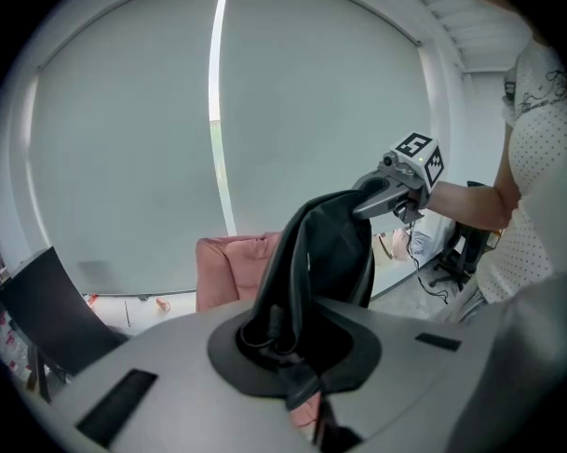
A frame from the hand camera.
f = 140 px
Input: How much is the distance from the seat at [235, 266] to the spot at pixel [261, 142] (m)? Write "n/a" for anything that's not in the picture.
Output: Close to 0.580 m.
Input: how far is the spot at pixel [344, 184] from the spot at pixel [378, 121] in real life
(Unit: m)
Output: 0.507 m or so.
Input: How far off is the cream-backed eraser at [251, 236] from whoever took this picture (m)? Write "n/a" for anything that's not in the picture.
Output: n/a
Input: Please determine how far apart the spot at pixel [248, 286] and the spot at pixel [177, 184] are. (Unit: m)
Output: Around 0.579 m, point to point.
